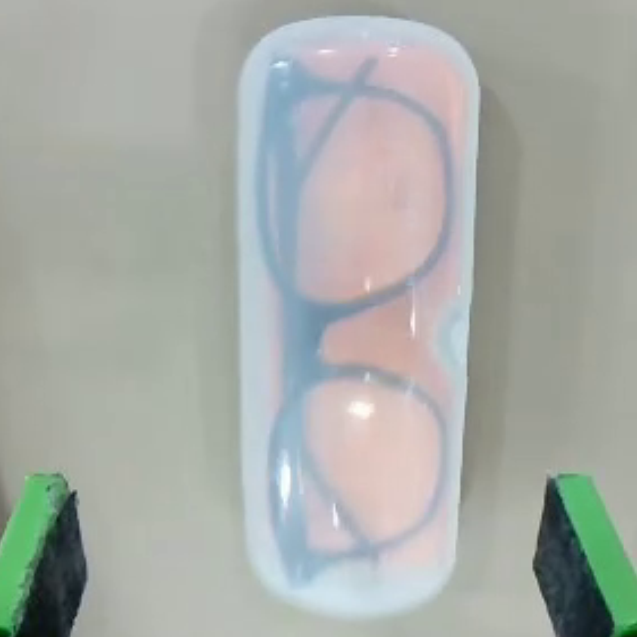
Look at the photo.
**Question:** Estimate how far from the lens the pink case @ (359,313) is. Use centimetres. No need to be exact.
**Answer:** Approximately 24 cm.

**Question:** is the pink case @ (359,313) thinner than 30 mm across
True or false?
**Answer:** False.

